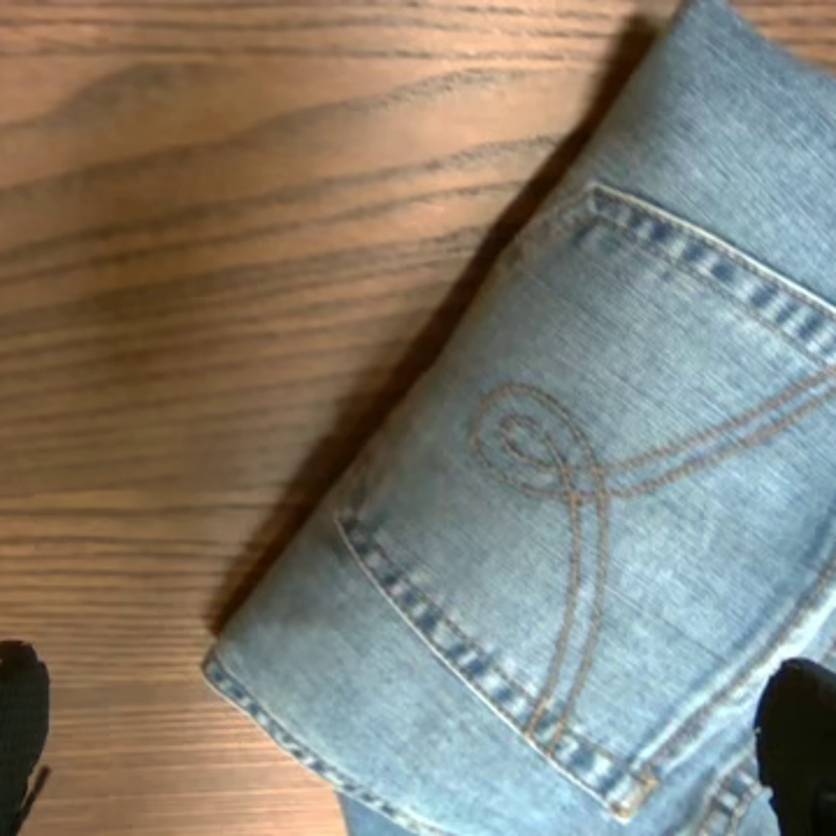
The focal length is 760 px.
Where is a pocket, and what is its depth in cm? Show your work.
Location: (621, 479)
Endpoints: (476, 693), (783, 279)
Apparent span = √((783 − 476)² + (693 − 279)²) = 515 px
Real span ≈ 12.7 cm
Distance = focal length × real span ÷ apparent span = 760 × 12.7 ÷ 515 = 18.7 cm
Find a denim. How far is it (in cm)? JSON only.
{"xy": [739, 456], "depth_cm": 18.0}
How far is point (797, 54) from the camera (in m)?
0.199
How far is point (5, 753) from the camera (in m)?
0.086
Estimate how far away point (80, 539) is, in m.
0.234
